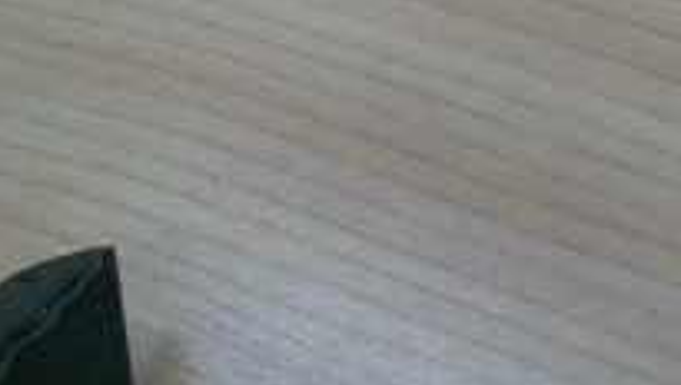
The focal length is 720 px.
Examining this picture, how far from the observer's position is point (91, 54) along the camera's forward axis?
12.9 cm

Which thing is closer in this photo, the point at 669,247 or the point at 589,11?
the point at 669,247

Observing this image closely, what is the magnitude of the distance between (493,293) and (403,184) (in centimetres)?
2.2

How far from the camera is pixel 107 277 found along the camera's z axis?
8.1 centimetres

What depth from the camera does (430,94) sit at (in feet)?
0.391

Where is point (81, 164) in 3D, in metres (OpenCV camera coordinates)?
(-0.040, -0.004, 0.118)

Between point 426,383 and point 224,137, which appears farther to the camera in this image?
point 224,137

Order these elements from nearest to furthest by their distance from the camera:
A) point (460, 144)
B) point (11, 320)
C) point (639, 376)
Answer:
point (11, 320) → point (639, 376) → point (460, 144)

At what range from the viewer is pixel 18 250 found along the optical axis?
111mm

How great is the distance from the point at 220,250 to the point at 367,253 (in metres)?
0.022

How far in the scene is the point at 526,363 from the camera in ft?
0.313

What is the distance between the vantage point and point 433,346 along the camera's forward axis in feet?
0.321

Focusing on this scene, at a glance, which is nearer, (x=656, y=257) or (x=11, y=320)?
(x=11, y=320)

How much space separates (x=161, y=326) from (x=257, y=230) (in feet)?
0.064

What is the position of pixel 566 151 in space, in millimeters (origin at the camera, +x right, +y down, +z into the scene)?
(36, -7, 112)

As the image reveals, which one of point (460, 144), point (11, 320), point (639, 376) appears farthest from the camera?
point (460, 144)

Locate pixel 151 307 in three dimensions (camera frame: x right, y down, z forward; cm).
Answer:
(-2.7, 1.6, 10.5)

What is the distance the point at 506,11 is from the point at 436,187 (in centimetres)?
3.8

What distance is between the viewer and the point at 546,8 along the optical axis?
12.7cm

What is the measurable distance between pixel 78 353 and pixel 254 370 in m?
0.029

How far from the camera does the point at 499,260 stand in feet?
0.339

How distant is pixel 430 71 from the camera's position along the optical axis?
4.79 inches

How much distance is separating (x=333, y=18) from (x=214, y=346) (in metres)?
0.062
